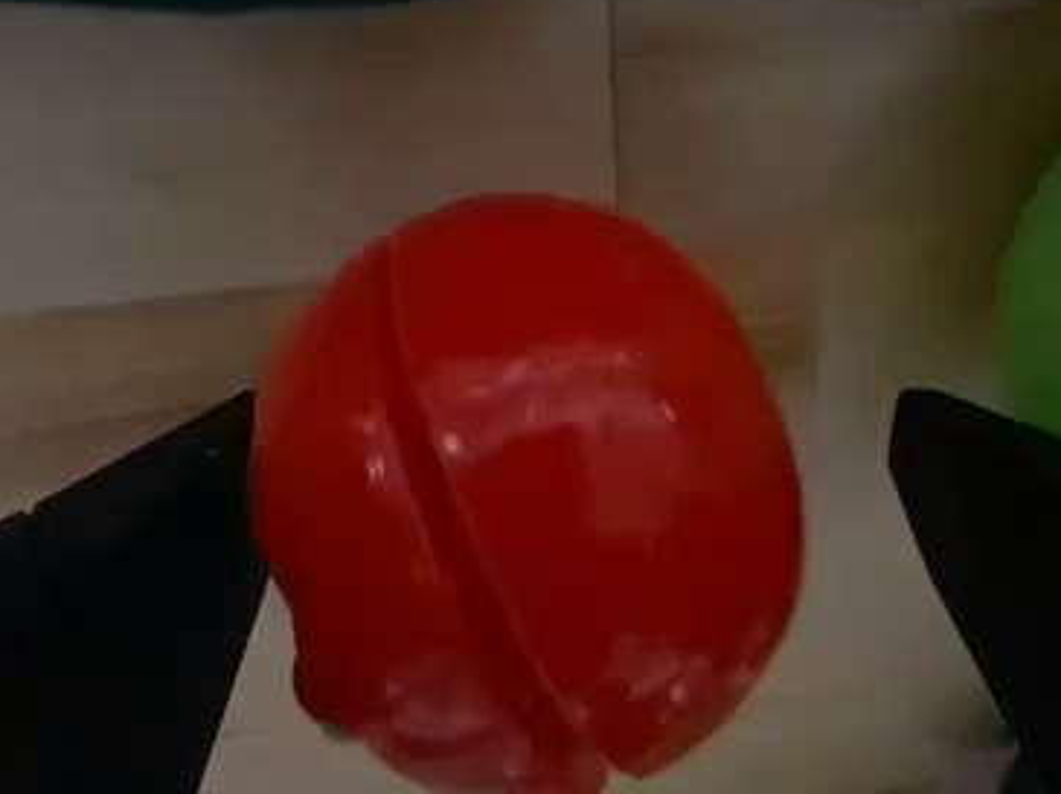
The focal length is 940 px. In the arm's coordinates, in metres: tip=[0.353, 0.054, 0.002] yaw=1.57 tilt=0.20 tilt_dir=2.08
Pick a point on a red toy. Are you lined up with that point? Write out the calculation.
Red toy: at (524, 487)
Going straight down, the gripper lands at: (596, 443)
Gap right in the picture ~ -0.015 m
Gap up in the picture ~ 0.014 m (measured parallel to the ground, though from here the point appears below the landing spot)
Picture right, in the arm's axes = (cos(yaw), sin(yaw)) = (cos(1.57), sin(1.57)) = (0.001, 1.000)
Picture up, in the arm's axes = (-sin(yaw), cos(yaw)) = (-1.000, 0.001)
Move = gap right * picture right + gap up * picture up = -0.015 * (0.001, 1.000) + 0.014 * (-1.000, 0.001) = (-0.014, -0.015) m
New position = tip + move = (0.353, 0.054) + (-0.014, -0.015) = (0.339, 0.039) m
Length of the move = sqrt((-0.014)**2 + (-0.015)**2) = 0.021 m
Lined up (within 0.02 m)? 0.021 >= 0.02, so no
